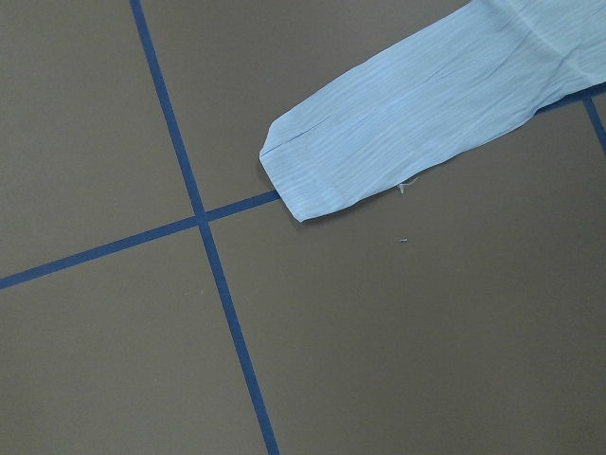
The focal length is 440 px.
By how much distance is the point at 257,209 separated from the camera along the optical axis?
1.399 ft

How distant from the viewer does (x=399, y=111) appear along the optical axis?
434 mm

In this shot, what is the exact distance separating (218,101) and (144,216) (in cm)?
13.4

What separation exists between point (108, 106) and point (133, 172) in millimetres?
72

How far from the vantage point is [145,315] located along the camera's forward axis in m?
0.416

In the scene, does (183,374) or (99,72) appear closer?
(183,374)

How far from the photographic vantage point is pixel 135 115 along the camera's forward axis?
435 mm

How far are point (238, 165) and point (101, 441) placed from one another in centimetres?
28.6

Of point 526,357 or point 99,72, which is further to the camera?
point 99,72

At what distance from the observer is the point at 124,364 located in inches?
16.18

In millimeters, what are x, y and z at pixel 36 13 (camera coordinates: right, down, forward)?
(-272, -220, 445)

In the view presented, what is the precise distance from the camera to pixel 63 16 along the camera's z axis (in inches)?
17.52

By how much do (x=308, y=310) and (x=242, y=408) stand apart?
0.353 ft

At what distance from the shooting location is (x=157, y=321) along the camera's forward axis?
0.415 meters

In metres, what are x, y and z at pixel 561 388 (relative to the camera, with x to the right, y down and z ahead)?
(0.241, 0.148, 0.410)

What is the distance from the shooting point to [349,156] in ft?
1.411

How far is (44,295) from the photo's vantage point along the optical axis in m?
0.417

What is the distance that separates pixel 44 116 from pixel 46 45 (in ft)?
0.244

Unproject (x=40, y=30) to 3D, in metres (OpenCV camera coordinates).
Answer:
(-0.267, -0.202, 0.444)

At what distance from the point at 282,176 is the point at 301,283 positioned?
4.11 inches
